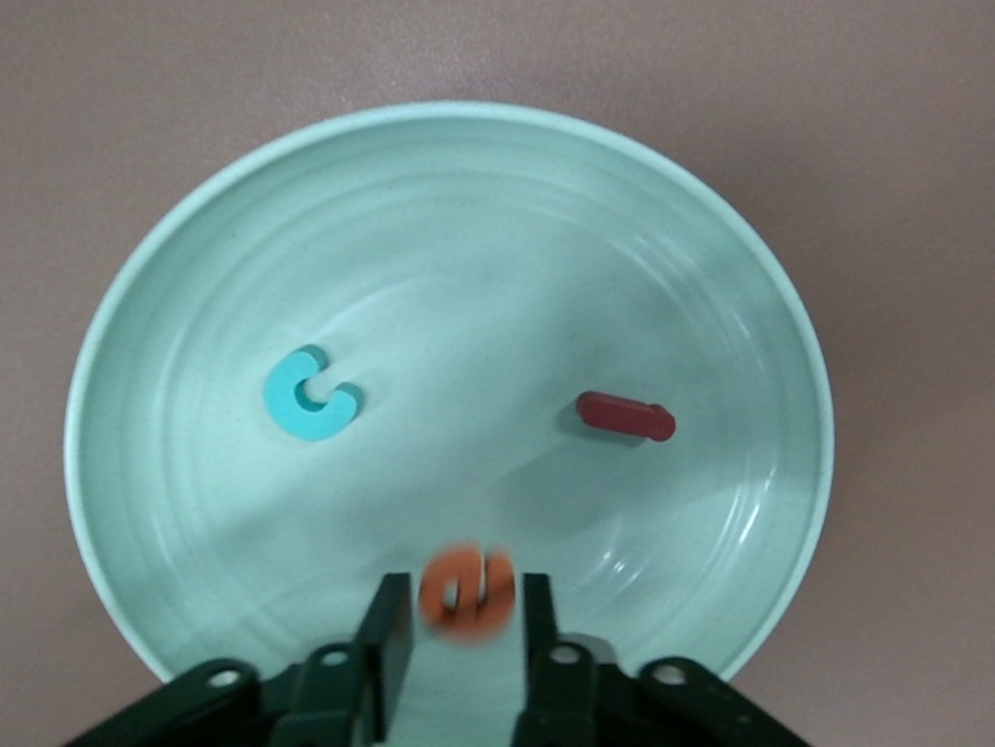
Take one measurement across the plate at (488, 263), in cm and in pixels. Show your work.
True size ~ 18.5 cm
Opposite edges: (70, 391), (827, 389)
Apparent size = sqrt((827 - 70)**2 + (391 - 389)**2) = 757 px
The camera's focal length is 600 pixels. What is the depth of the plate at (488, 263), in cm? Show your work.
Distance from the camera = focal length * true size / apparent size = 600 * 18.5 / 757 = 14.7 cm
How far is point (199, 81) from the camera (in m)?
0.146
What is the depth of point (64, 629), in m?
0.188
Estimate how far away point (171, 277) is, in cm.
14.1
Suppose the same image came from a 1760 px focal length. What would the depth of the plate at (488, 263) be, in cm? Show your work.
Distance from the camera = focal length * true size / apparent size = 1760 * 18.5 / 757 = 43.0 cm
